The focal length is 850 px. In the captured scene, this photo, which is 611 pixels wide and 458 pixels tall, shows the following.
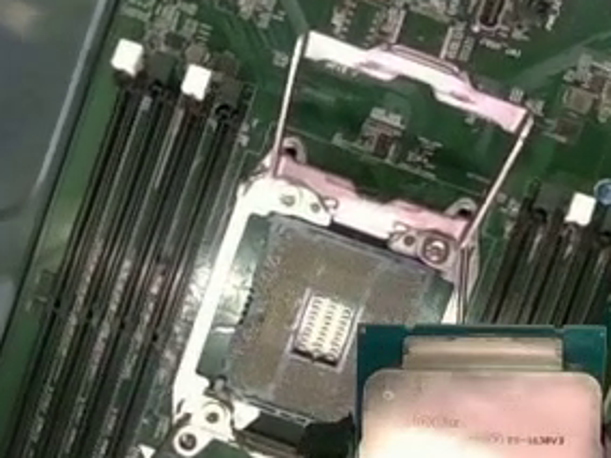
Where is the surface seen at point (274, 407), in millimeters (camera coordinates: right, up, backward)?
(-8, -54, -271)

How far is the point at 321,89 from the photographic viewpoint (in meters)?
0.257

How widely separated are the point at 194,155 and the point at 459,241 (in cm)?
8.3

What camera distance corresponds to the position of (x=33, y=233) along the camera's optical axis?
0.901 ft

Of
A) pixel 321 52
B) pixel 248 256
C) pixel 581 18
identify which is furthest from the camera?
pixel 248 256

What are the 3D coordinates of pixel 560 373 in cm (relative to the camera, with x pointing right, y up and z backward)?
(4.4, -2.5, -14.6)

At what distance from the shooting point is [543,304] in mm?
255

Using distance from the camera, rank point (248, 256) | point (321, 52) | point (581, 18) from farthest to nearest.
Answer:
1. point (248, 256)
2. point (581, 18)
3. point (321, 52)

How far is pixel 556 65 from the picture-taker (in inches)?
9.75

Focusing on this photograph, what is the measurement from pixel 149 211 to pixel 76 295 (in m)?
0.034

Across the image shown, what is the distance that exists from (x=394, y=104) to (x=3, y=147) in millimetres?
108

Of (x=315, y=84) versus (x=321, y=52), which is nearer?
(x=321, y=52)

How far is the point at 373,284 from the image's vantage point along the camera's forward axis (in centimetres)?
26.1

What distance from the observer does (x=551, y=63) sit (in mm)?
248

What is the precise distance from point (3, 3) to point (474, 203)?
0.140 meters

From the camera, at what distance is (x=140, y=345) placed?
0.894 feet

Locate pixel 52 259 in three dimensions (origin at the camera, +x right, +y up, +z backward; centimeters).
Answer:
(-7.6, -0.8, -27.5)

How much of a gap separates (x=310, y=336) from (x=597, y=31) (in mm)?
128

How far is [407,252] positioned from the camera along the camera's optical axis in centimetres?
25.9

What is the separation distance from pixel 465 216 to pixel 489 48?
0.052 m

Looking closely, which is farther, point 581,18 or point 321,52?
point 581,18

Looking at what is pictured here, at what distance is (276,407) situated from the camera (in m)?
0.271
